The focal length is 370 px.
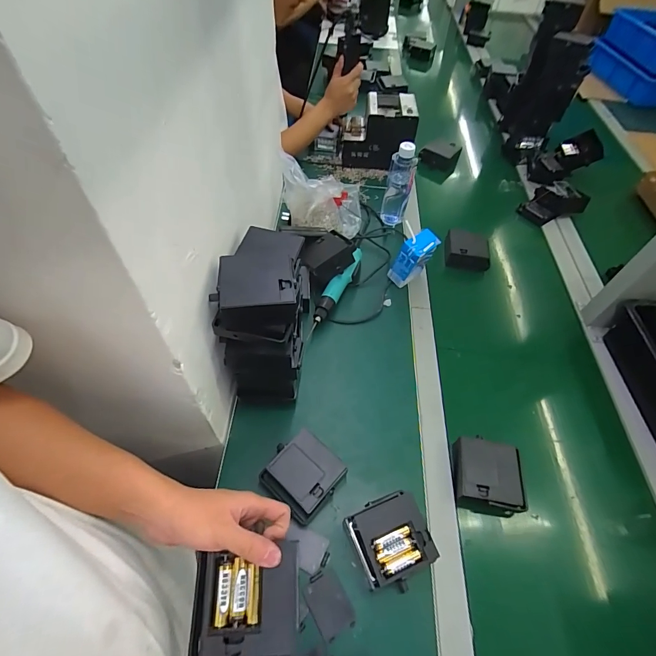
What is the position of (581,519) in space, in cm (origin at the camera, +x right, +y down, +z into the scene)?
(36.2, 27.3, 53.1)

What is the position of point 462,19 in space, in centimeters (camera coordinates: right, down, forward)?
(70.6, -162.0, 195.3)

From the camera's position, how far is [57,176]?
20.8 cm

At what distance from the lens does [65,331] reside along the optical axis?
31.6 cm

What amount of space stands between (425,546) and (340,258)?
49.3cm

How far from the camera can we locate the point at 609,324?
0.712 m

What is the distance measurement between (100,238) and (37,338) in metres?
0.144

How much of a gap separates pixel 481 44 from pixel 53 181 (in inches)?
83.78

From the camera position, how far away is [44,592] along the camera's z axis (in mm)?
218

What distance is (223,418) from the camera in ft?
1.850

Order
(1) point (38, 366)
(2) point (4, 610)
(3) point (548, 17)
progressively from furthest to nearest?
(3) point (548, 17) > (1) point (38, 366) > (2) point (4, 610)

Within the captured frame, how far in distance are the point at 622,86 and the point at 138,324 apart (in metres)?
2.034

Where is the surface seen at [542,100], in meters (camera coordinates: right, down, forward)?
(0.592, -0.628, 1.027)

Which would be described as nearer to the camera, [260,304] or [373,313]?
[260,304]

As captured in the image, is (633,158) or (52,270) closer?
(52,270)

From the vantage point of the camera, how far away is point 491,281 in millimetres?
839

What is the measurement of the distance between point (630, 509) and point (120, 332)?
2.772ft

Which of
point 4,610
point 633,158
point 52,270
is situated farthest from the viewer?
point 633,158

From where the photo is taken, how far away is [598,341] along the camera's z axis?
73.3 cm

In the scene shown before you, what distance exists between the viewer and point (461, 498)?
20.36 inches

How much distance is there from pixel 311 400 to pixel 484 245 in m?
0.504

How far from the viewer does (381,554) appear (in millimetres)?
450

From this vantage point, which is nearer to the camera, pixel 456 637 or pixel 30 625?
pixel 30 625
